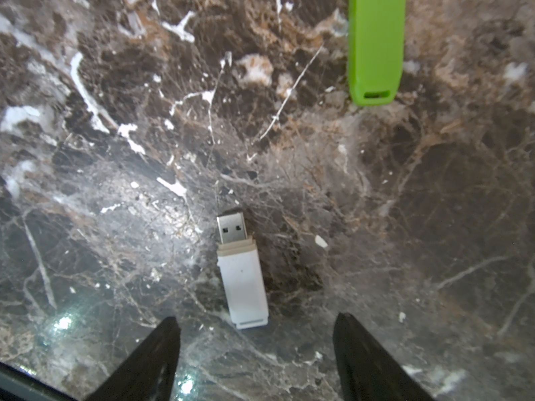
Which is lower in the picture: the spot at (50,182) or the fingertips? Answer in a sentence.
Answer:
In the picture, the fingertips appear lower than the spot at (50,182).
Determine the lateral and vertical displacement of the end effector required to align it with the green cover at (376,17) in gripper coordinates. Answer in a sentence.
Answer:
The gripper should go 44 mm to the right and 107 mm up.
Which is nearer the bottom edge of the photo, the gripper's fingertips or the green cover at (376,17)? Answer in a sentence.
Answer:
The gripper's fingertips are closer to the bottom edge than the green cover at (376,17).
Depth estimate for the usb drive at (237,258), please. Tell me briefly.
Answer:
101 mm from the camera.
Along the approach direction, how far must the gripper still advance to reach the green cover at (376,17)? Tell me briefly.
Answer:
The green cover at (376,17): 42 mm.
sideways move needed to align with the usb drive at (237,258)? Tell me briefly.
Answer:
Best guess: 10 mm to the left.
